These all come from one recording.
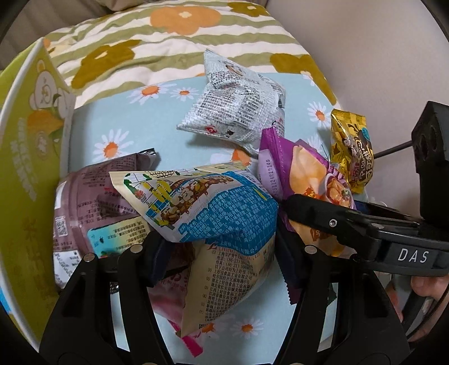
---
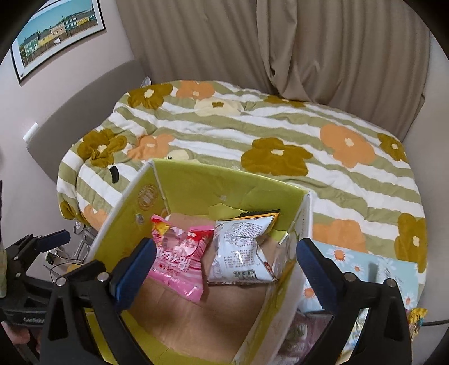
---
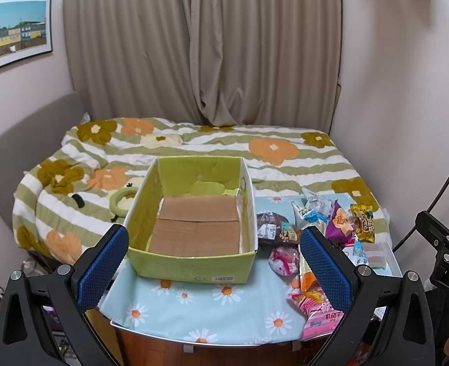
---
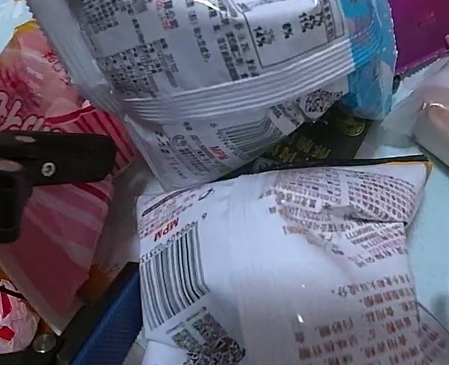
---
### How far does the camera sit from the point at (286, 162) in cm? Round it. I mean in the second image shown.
60cm

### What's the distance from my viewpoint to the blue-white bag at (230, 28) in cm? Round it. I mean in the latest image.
8cm

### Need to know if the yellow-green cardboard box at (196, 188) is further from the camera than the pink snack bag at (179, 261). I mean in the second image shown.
yes

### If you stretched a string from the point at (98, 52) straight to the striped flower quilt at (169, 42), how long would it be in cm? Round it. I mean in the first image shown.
27cm

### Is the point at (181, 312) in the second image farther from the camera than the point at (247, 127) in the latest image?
yes

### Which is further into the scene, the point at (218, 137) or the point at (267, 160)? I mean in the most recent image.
the point at (267, 160)

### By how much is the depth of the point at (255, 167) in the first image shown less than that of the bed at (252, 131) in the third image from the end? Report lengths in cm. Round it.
56cm

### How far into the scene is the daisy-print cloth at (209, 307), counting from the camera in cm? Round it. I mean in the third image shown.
35cm

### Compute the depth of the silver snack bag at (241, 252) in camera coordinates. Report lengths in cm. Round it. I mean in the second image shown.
21cm

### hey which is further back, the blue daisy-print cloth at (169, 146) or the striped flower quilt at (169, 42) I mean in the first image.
the striped flower quilt

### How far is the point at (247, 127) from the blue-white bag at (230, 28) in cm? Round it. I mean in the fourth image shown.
3cm

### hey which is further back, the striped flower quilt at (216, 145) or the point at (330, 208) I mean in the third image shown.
the striped flower quilt at (216, 145)

